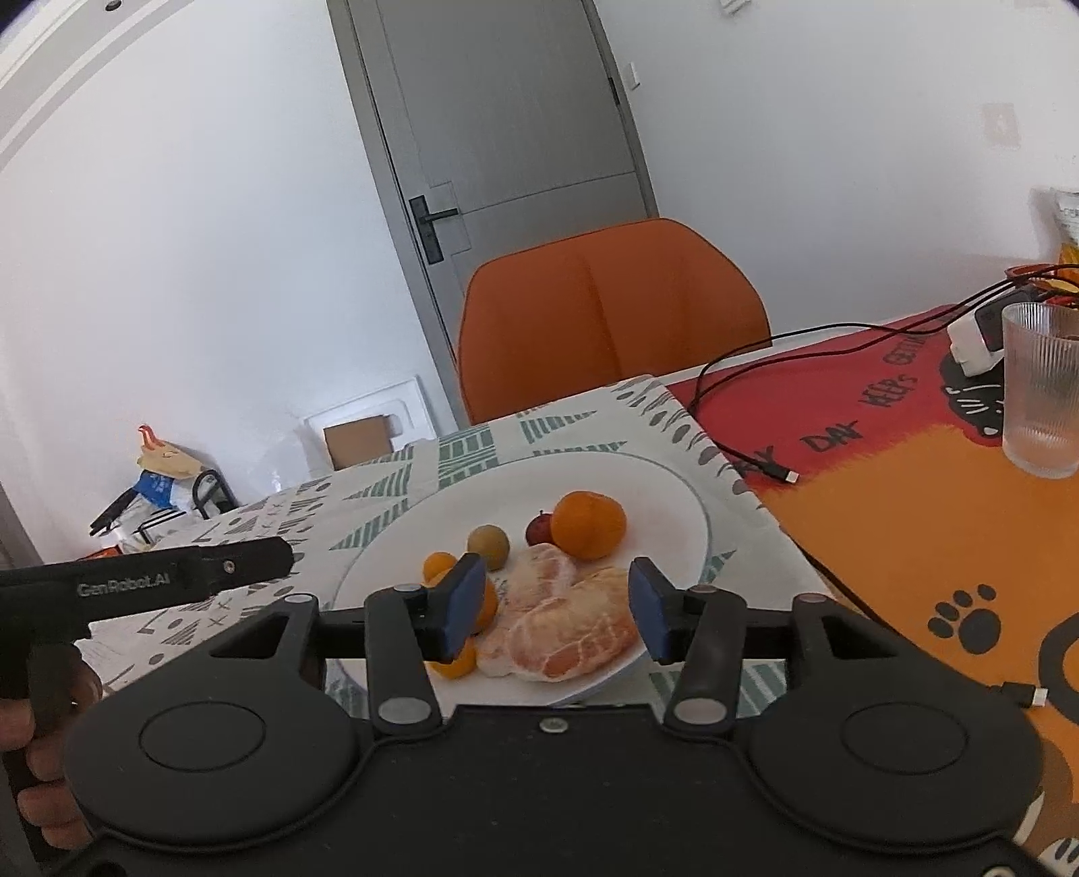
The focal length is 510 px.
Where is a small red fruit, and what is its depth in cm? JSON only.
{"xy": [537, 531], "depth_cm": 29.0}
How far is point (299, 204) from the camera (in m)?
1.379
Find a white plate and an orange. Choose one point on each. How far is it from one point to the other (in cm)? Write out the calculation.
White plate: at (668, 522), depth ≈ 25.3 cm
Orange: at (586, 522), depth ≈ 26.1 cm
Difference in the image plane ≈ 4.2 cm
Depth difference = 26.1 − 25.3 = 0.8 cm
Distance = √(difference in the image plane² + depth difference²) = √(4.2² + 0.8²) = 4.3 cm
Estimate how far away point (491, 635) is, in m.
0.230
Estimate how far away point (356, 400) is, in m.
1.663
